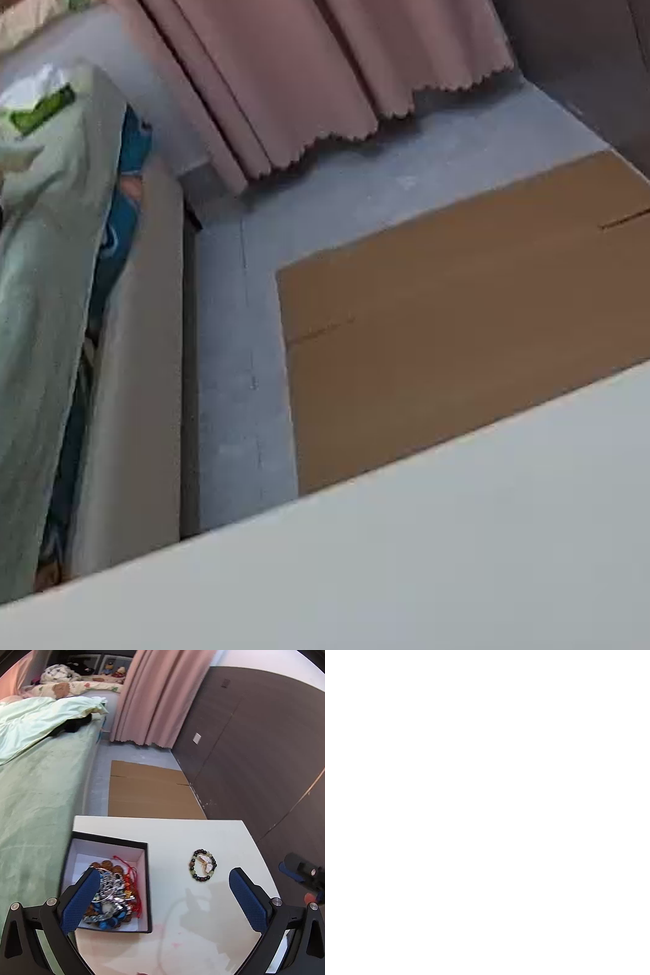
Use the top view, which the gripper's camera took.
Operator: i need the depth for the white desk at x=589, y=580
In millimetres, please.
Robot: 236 millimetres
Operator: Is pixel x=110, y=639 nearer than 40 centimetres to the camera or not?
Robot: yes
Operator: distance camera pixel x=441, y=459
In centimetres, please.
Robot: 30.5 centimetres
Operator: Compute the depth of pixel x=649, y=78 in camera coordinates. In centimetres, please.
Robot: 101.9 centimetres
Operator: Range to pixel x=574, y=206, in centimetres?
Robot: 123.1 centimetres
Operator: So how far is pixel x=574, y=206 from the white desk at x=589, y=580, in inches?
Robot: 42.9 inches
